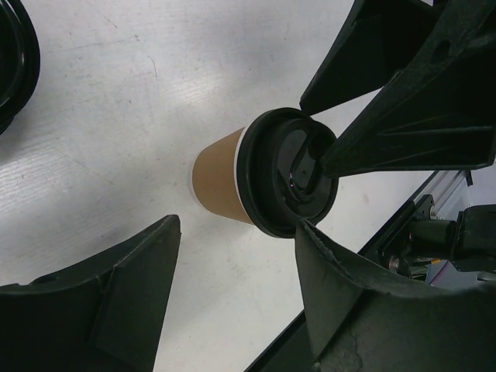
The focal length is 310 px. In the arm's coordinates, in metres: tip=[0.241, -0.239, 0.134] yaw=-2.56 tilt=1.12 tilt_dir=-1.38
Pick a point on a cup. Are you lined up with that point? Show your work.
Cup: pixel (221, 182)
Spot straight below the gripper: (149, 221)
Gap right in the picture ~ 0.023 m
Gap up in the picture ~ 0.027 m
Picture right, in the arm's axes = (cos(yaw), sin(yaw)) = (cos(-2.56), sin(-2.56)) = (-0.836, -0.549)
Picture up, in the arm's axes = (-sin(yaw), cos(yaw)) = (0.549, -0.836)
Move = gap right * picture right + gap up * picture up = 0.023 * (-0.836, -0.549) + 0.027 * (0.549, -0.836) = (-0.004, -0.035) m
Goal = tip + move = (0.241, -0.239) + (-0.004, -0.035) = (0.237, -0.274) m
Length of the move = sqrt((-0.004)**2 + (-0.035)**2) = 0.035 m
Lined up (within 0.02 m)? 0.035 >= 0.02, so no
